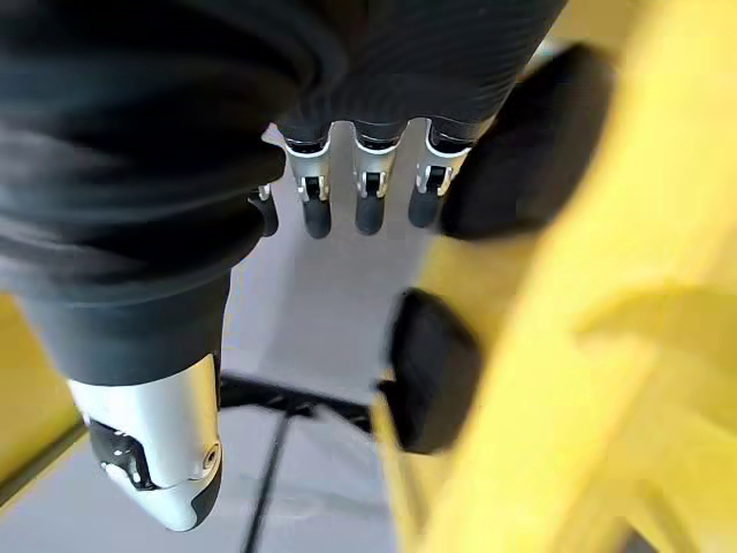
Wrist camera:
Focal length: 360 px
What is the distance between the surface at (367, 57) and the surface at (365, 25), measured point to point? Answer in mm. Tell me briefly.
Estimated: 8 millimetres.
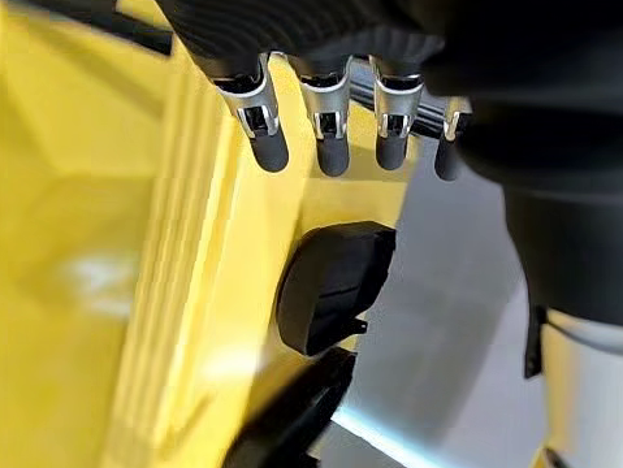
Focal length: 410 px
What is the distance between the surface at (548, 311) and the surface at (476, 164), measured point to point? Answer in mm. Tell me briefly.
Estimated: 29 millimetres.
